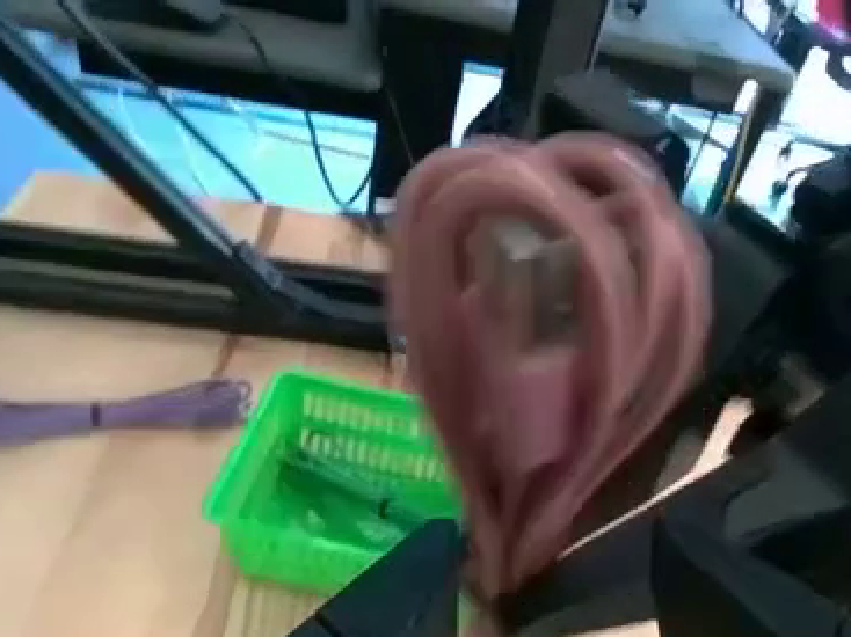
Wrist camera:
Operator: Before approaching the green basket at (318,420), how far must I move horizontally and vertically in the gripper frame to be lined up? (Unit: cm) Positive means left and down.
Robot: +11.3, +9.9
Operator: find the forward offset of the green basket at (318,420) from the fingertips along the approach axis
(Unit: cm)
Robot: 31.2
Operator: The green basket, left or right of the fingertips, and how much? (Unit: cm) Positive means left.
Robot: +11.3
